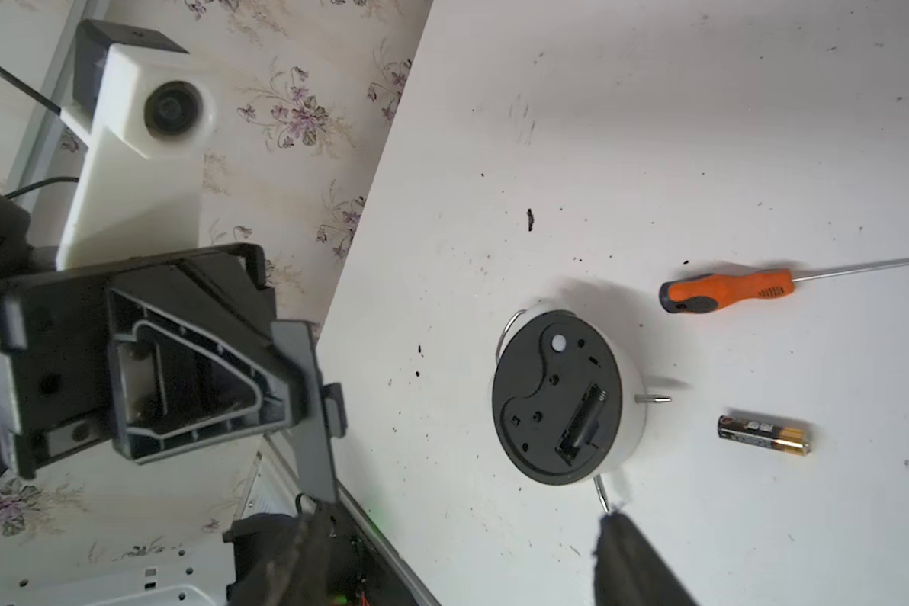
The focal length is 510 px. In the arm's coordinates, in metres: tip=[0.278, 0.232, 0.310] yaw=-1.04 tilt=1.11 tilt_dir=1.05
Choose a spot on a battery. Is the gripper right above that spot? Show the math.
Battery: at (763, 434)
Where the gripper would land: (835, 517)
Error right in the image: about -0.025 m
Error up in the image: about 0.044 m
Image right, in the arm's axes = (cos(yaw), sin(yaw)) = (cos(-1.04), sin(-1.04)) = (0.506, -0.862)
Image up, in the arm's axes = (-sin(yaw), cos(yaw)) = (0.862, 0.506)
Move = error right * image right + error up * image up = -0.025 * (0.506, -0.862) + 0.044 * (0.862, 0.506) = (0.025, 0.044) m
Target = tip + move = (0.278, 0.232) + (0.025, 0.044) = (0.303, 0.276) m
Length of the move = sqrt(0.025^2 + 0.044^2) = 0.051 m
Lined up (within 0.02 m)? 0.051 >= 0.02, so no
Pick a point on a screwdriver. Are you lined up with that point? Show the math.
Screwdriver: at (698, 294)
Where the gripper would land: (835, 517)
Error right in the image: about -0.042 m
Error up in the image: about 0.129 m
Image right, in the arm's axes = (cos(yaw), sin(yaw)) = (cos(-1.04), sin(-1.04)) = (0.506, -0.862)
Image up, in the arm's axes = (-sin(yaw), cos(yaw)) = (0.862, 0.506)
Move = error right * image right + error up * image up = -0.042 * (0.506, -0.862) + 0.129 * (0.862, 0.506) = (0.090, 0.101) m
Target = tip + move = (0.278, 0.232) + (0.090, 0.101) = (0.368, 0.333) m
Length of the move = sqrt(0.090^2 + 0.101^2) = 0.135 m
Lined up (within 0.02 m)? 0.135 >= 0.02, so no
